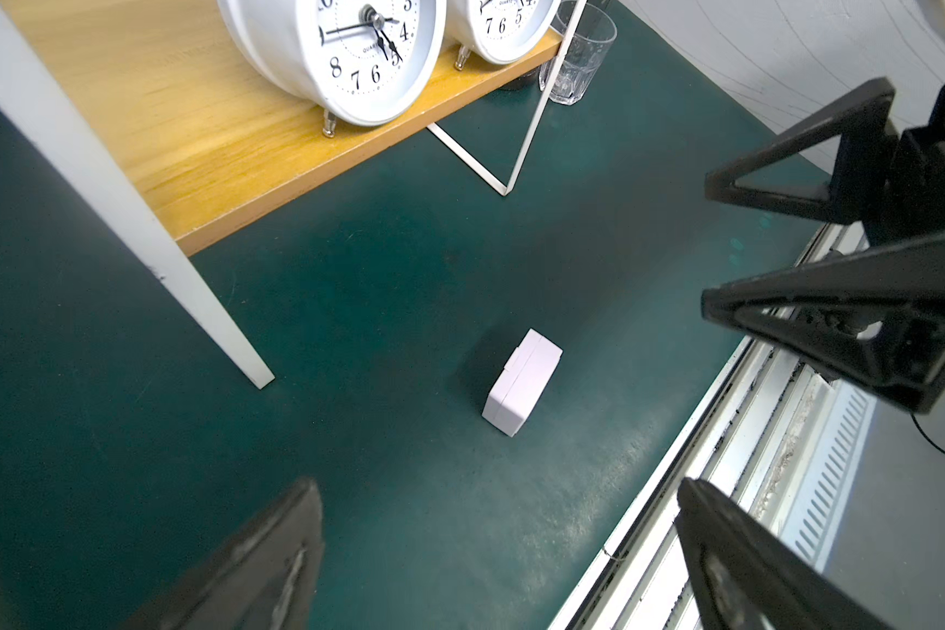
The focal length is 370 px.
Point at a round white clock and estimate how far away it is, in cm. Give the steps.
Position in the image: (340, 37)
Opposite edges: (244, 55), (437, 55)
Size in the image = 437 - 244 = 193 px
True size ≈ 8.1 cm
Depth = focal length · true size / size in the image = 370 · 8.1 / 193 = 15.5 cm
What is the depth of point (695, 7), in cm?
63.7
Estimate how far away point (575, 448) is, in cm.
31.0
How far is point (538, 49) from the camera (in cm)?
25.9
